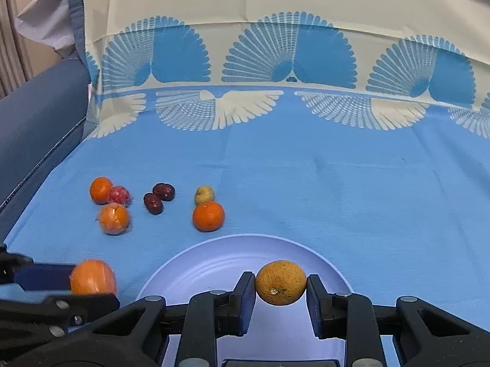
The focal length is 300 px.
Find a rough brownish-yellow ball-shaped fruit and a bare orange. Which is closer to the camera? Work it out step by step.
Rough brownish-yellow ball-shaped fruit: at (280, 282), depth: about 13.6 cm
Bare orange: at (208, 215), depth: about 32.3 cm
Comparison: 13.6 < 32.3
Closer to the camera: rough brownish-yellow ball-shaped fruit
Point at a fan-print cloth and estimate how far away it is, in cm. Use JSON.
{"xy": [389, 121], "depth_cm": 49.6}
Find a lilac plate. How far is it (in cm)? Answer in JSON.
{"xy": [280, 333], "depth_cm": 23.6}
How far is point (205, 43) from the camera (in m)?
0.516
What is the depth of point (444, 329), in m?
0.072
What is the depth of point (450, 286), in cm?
26.0
